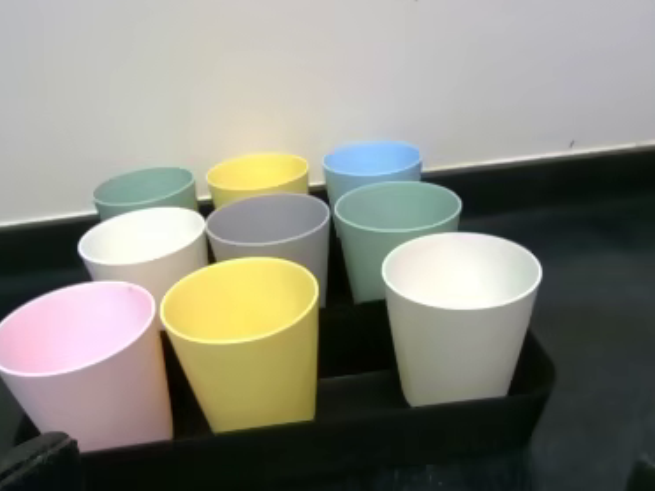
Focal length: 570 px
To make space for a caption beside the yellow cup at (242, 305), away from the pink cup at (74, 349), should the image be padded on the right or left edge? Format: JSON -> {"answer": "right"}
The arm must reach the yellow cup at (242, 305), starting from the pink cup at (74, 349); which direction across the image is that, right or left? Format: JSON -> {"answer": "right"}
